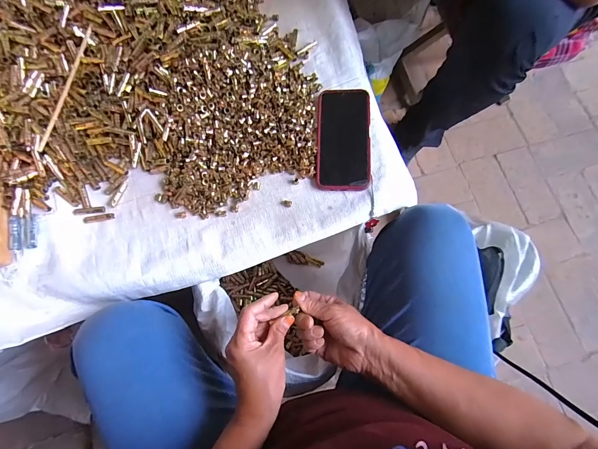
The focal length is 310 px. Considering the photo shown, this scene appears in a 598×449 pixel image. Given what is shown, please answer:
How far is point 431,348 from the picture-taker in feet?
1.258

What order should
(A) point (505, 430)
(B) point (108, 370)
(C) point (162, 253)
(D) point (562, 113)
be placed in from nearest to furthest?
(A) point (505, 430), (B) point (108, 370), (C) point (162, 253), (D) point (562, 113)

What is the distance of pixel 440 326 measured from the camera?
1.263ft

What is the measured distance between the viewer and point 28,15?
48.1cm

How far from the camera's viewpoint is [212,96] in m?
0.464

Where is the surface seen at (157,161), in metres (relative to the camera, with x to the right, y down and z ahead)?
(-0.219, -0.098, 0.482)

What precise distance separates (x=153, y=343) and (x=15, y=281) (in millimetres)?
220

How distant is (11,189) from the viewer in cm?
44.2

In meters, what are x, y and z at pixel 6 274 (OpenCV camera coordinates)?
(-0.397, 0.068, 0.423)

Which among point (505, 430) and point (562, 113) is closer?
point (505, 430)

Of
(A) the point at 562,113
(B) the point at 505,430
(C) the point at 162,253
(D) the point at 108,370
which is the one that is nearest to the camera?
(B) the point at 505,430

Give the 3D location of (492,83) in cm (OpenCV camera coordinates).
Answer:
(29.5, -21.5, 47.3)

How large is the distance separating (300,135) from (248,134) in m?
0.079

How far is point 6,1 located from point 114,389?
1.924 feet

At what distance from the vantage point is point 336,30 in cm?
51.8

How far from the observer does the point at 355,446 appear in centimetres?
27.3

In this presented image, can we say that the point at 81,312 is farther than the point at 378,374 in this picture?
Yes

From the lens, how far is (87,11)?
0.484 meters

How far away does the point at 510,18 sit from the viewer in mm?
415

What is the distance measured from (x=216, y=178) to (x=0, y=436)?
1.034m

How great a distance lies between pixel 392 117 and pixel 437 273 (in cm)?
66.2

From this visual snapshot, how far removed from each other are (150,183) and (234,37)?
0.259 metres

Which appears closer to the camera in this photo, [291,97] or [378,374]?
[378,374]
